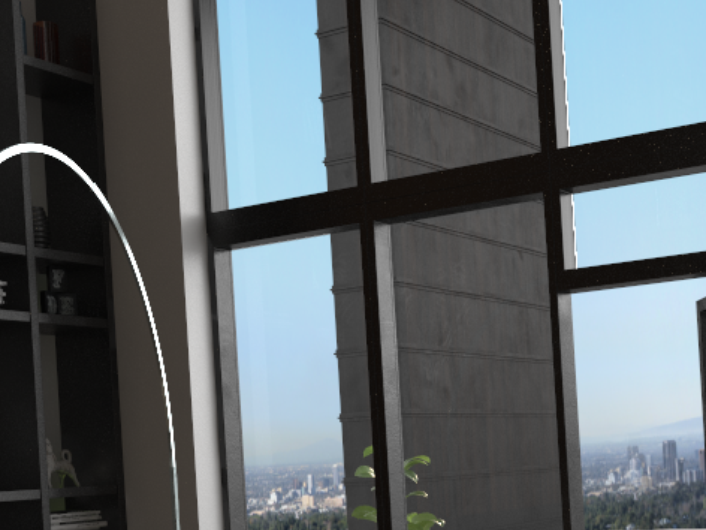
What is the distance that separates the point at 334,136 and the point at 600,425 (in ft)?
59.6

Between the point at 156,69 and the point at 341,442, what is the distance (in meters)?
1.84

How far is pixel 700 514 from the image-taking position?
22.1 m

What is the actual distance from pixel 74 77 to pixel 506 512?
8.97 ft

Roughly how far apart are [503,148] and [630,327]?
18398 mm

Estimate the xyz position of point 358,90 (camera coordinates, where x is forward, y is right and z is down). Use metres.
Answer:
(5.64, 0.03, -0.71)

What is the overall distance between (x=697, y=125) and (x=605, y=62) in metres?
0.52

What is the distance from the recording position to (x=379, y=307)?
216 inches

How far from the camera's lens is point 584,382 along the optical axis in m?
23.3

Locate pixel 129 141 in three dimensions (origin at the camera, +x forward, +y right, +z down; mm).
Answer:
(6125, -987, -533)

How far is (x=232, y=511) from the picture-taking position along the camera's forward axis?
5.85 metres

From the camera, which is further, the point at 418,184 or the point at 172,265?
the point at 172,265

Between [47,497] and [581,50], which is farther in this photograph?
[47,497]

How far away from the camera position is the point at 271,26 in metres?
6.07

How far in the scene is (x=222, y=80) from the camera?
620 centimetres

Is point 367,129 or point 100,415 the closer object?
point 367,129

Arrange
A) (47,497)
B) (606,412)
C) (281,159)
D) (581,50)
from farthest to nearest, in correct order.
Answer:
(606,412) → (281,159) → (47,497) → (581,50)

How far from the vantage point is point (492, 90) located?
540 centimetres

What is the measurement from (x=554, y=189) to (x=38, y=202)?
2512 millimetres

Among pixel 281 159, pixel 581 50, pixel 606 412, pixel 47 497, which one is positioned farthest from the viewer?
pixel 606 412

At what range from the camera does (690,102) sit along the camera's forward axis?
4.91 m

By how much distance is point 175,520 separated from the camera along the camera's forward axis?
479cm

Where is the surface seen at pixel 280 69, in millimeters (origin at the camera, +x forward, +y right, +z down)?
(6019, -308, -843)
